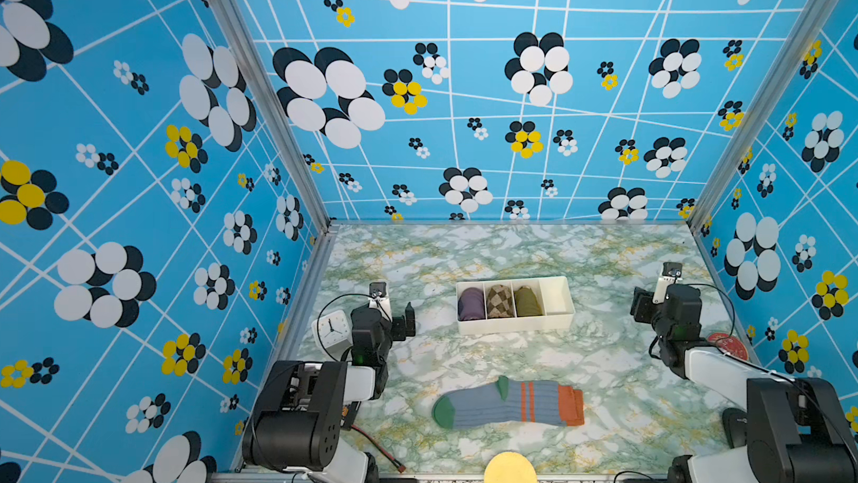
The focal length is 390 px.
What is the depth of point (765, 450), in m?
0.458
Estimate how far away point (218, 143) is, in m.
0.792
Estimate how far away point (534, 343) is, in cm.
96.2
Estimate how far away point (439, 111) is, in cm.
98.8
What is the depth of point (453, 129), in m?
1.027
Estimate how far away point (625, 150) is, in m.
1.080
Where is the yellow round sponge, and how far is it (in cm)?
(511, 480), 74.9 cm
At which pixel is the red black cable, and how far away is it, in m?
(401, 469), 0.785 m
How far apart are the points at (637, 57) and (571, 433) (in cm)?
84.7
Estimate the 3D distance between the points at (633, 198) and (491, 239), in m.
0.457
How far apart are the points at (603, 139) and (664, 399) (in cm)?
66.2
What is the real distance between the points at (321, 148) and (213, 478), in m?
0.799
